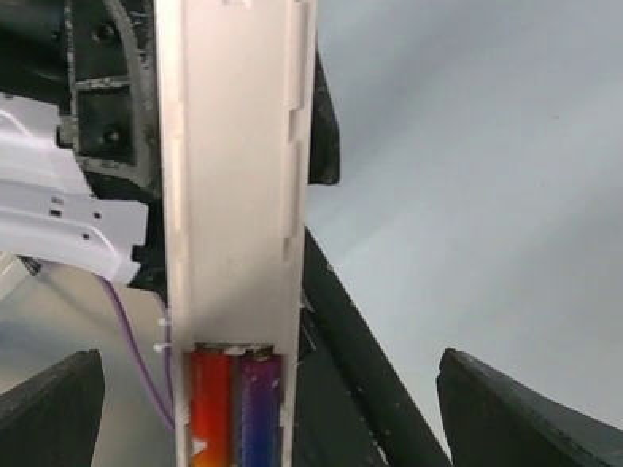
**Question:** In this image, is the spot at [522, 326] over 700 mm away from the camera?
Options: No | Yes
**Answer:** No

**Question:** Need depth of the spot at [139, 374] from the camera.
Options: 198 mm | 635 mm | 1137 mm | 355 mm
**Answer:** 635 mm

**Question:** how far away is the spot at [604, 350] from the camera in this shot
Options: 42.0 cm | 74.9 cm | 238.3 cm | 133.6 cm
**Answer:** 42.0 cm

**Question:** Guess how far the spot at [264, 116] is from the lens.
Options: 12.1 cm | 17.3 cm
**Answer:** 12.1 cm

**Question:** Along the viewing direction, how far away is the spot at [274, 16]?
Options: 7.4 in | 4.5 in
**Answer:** 4.5 in

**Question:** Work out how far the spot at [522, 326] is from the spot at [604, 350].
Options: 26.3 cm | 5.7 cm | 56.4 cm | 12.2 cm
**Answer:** 5.7 cm

